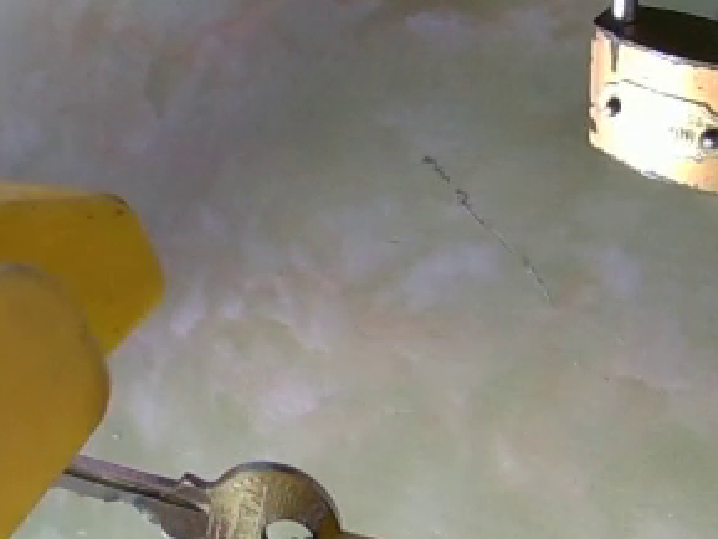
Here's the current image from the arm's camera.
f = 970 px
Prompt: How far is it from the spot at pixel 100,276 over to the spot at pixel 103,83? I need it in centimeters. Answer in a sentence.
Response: Taking depth into account, the spot at pixel 100,276 and the spot at pixel 103,83 are 16.3 cm apart.

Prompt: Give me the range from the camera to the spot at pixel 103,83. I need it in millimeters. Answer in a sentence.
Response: Along the camera's viewing axis, the spot at pixel 103,83 is 273 mm out.

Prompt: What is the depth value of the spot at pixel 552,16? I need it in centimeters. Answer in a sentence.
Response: In camera coordinates, the spot at pixel 552,16 has a depth of 19.6 cm.

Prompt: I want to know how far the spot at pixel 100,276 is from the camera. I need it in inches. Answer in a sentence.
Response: The camera sees the spot at pixel 100,276 at a depth of 4.9 in.

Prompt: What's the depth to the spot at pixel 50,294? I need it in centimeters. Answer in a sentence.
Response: The spot at pixel 50,294 has a depth from the camera of 8.2 cm.

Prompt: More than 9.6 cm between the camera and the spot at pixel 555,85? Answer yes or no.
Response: yes

